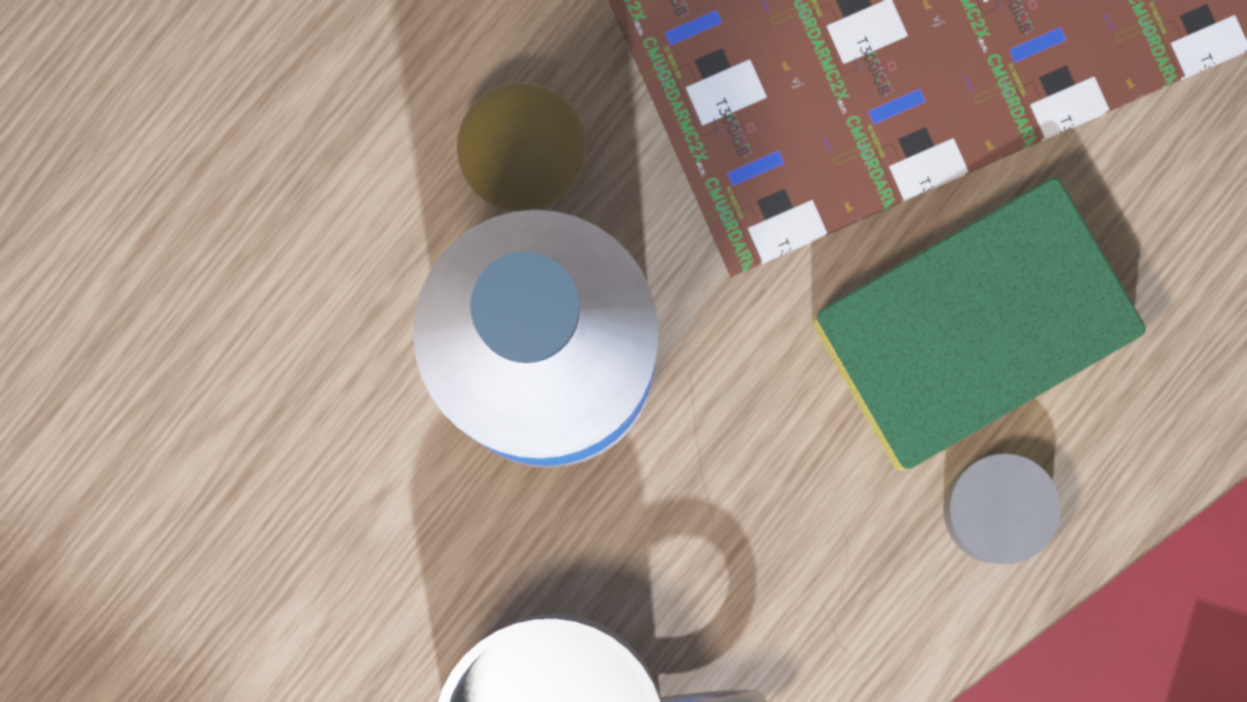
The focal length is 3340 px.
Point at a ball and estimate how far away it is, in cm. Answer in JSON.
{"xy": [521, 146], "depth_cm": 117.8}
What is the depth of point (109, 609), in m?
1.215
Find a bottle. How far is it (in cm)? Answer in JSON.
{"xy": [538, 337], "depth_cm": 91.9}
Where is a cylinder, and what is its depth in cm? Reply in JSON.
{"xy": [1001, 509], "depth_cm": 119.0}
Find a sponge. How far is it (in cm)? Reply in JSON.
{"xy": [978, 324], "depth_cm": 118.7}
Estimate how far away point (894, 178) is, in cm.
121.3
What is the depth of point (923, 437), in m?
1.185
